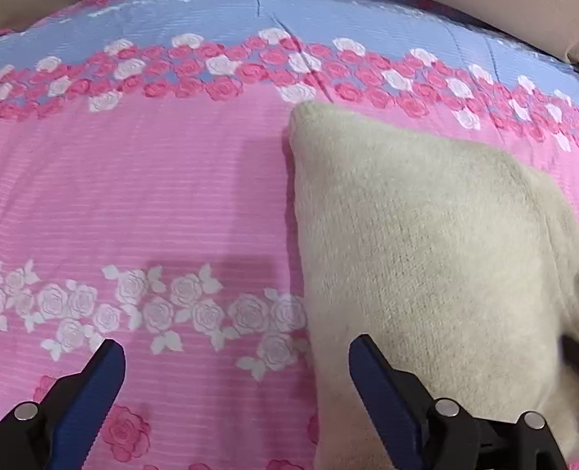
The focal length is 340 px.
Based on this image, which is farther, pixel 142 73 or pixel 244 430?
pixel 142 73

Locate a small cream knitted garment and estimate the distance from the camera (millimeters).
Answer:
[428,270], 155 millimeters

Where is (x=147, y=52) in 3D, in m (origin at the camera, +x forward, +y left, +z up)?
(0.330, 0.156, 0.217)

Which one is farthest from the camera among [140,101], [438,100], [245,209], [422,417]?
[438,100]

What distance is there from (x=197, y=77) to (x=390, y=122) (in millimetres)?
197

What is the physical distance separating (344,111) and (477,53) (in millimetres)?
335

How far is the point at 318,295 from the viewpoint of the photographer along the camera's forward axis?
17.8 cm

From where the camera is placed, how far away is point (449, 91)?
1.136 feet

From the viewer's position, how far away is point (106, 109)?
28.3 centimetres

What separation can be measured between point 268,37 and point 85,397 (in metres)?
0.40

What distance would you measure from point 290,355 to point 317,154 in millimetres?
129

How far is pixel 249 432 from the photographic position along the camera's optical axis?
180 millimetres

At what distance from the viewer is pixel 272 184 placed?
259mm

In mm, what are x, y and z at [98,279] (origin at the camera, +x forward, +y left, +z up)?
(211, 133, -31)

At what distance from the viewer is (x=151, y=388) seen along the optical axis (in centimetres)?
18.4

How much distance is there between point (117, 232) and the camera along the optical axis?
0.23 meters

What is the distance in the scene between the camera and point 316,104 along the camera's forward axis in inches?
9.71

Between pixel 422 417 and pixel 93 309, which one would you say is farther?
pixel 93 309
